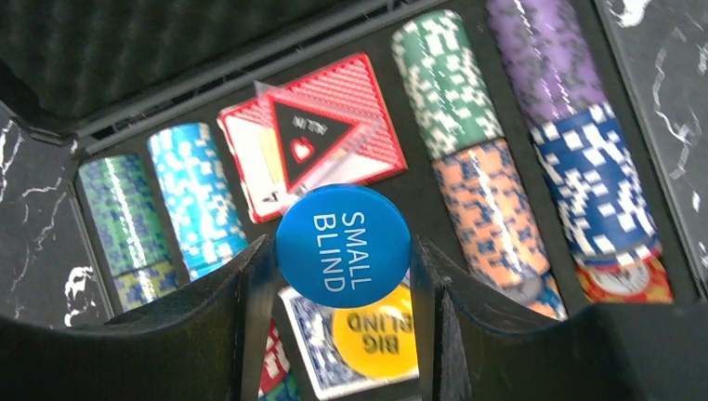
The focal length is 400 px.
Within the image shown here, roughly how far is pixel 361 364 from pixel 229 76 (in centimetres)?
17.8

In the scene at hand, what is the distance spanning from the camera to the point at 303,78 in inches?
8.59

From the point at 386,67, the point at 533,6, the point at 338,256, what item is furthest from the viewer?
the point at 386,67

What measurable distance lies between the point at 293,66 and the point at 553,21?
135mm

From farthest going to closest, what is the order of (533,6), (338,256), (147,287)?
(147,287) > (533,6) > (338,256)

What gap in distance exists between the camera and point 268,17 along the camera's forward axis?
0.754ft

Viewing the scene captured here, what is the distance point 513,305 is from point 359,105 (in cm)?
15.1

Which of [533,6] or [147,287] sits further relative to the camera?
[147,287]

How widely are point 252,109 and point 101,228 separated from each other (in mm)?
115

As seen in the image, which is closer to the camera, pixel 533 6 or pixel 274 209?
pixel 533 6

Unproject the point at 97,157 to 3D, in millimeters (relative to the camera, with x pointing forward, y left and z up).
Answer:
(259, 164, 27)

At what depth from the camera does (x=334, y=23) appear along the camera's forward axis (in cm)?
21.8

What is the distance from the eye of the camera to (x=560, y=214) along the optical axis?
0.20m

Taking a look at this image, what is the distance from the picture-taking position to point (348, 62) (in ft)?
0.70

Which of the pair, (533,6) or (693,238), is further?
(693,238)

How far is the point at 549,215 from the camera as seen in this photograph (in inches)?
7.90

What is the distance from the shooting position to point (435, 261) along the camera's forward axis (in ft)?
0.38

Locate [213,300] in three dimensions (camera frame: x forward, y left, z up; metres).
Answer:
(0.087, 0.030, -0.022)

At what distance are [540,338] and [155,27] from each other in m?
0.26

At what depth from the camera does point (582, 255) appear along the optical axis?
0.20 m

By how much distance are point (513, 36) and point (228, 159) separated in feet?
0.55

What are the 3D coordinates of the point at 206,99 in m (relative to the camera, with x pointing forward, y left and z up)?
(0.237, 0.086, 0.059)

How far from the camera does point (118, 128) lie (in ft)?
0.82
